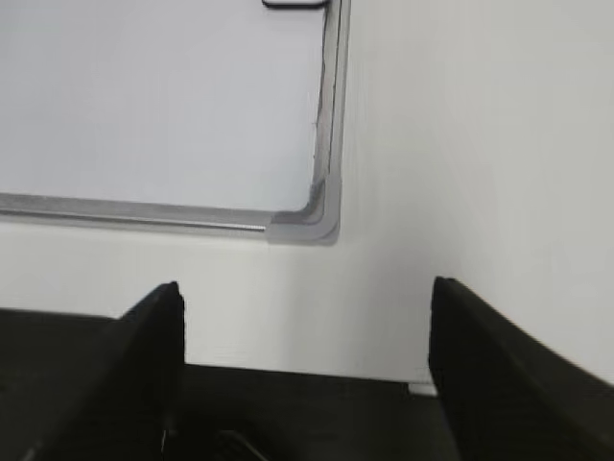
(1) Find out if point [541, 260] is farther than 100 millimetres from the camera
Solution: Yep
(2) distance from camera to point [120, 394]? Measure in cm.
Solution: About 8.2 centimetres
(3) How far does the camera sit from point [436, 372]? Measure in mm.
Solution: About 115 millimetres
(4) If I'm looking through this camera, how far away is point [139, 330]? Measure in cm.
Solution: About 9.2 centimetres
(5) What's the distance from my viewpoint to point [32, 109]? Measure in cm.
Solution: About 36.9 centimetres
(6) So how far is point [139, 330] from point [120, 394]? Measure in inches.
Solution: About 0.5 inches
